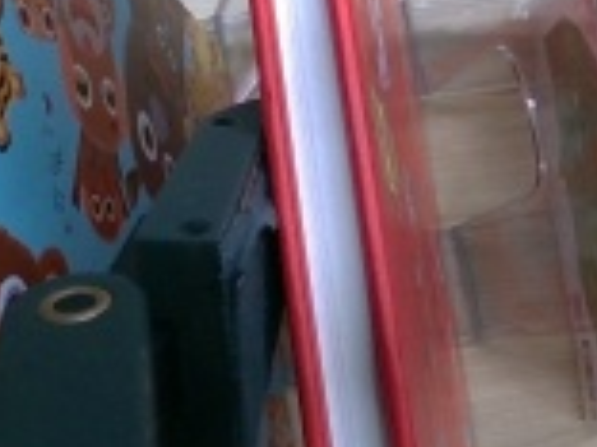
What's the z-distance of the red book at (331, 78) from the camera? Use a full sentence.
The camera is separated from the red book at (331, 78) by 87 mm.

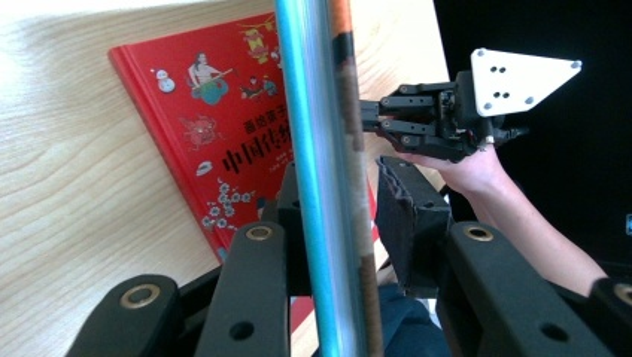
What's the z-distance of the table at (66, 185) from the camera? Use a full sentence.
The camera is separated from the table at (66, 185) by 174 mm.

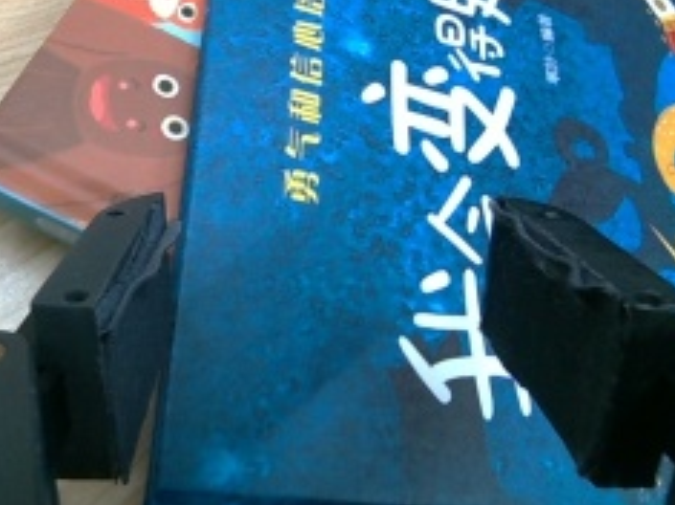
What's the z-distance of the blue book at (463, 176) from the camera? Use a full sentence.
The camera is separated from the blue book at (463, 176) by 140 mm.

